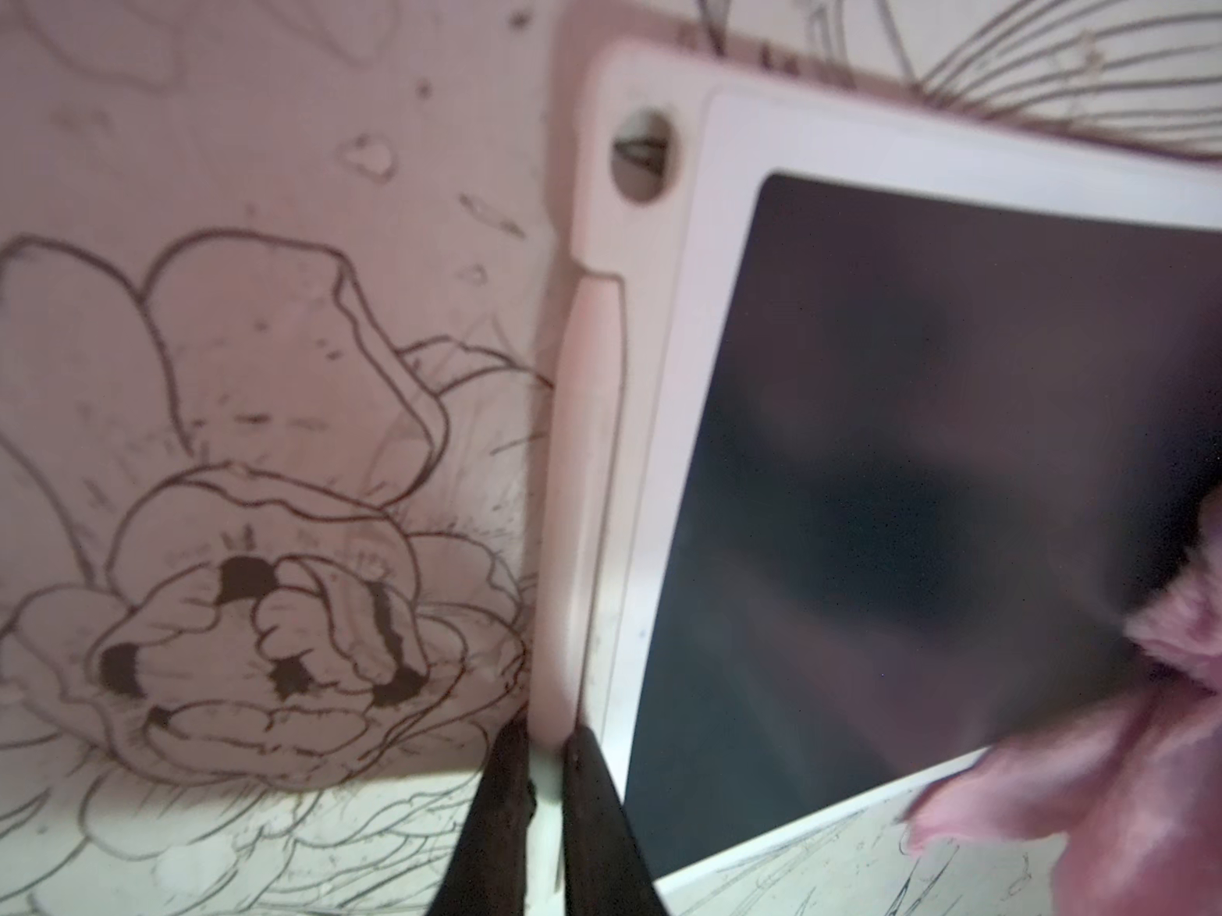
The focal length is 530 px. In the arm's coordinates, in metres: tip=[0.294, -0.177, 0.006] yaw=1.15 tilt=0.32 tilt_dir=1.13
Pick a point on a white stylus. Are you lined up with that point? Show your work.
White stylus: pixel (591, 359)
Where the gripper would land: (548, 754)
Error right in the image ≈ 0.004 m
Error up in the image ≈ 0.069 m
Image right, in the arm's axes = (cos(yaw), sin(yaw)) = (cos(1.15), sin(1.15)) = (0.408, 0.913)
Image up, in the arm's axes = (-sin(yaw), cos(yaw)) = (-0.913, 0.408)
Move = error right × image right + error up × image up = 0.004 × (0.408, 0.913) + 0.069 × (-0.913, 0.408) = (-0.061, 0.032) m
Target = tip + move = (0.294, -0.177) + (-0.061, 0.032) = (0.233, -0.145) m
Distance to move = √((-0.061)² + 0.032²) = 0.069 m
Lined up (within 0.02 m)? 0.069 ≥ 0.02, so no
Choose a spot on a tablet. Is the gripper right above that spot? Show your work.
Tablet: pixel (971, 336)
Where the gripper would land: (548, 754)
Error right in the image ≈ 0.067 m
Error up in the image ≈ 0.066 m
Image right, in the arm's axes = (cos(yaw), sin(yaw)) = (cos(1.15), sin(1.15)) = (0.408, 0.913)
Image up, in the arm's axes = (-sin(yaw), cos(yaw)) = (-0.913, 0.408)
Move = error right × image right + error up × image up = 0.067 × (0.408, 0.913) + 0.066 × (-0.913, 0.408) = (-0.033, 0.088) m
Target = tip + move = (0.294, -0.177) + (-0.033, 0.088) = (0.261, -0.089) m
Distance to move = √((-0.033)² + 0.088²) = 0.094 m
Lined up (within 0.02 m)? 0.094 ≥ 0.02, so no
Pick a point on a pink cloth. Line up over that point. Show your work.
Pink cloth: pixel (1137, 778)
Where the gripper would land: (548, 754)
Error right in the image ≈ 0.172 m
Error up in the image ≈ -0.059 m
Image right, in the arm's axes = (cos(yaw), sin(yaw)) = (cos(1.15), sin(1.15)) = (0.408, 0.913)
Image up, in the arm's axes = (-sin(yaw), cos(yaw)) = (-0.913, 0.408)
Move = error right × image right + error up × image up = 0.172 × (0.408, 0.913) + (-0.059) × (-0.913, 0.408) = (0.124, 0.133) m
Target = tip + move = (0.294, -0.177) + (0.124, 0.133) = (0.418, -0.044) m
Distance to move = √(0.124² + 0.133²) = 0.182 m
Lined up already (within 0.02 m)? 0.182 ≥ 0.02, so no
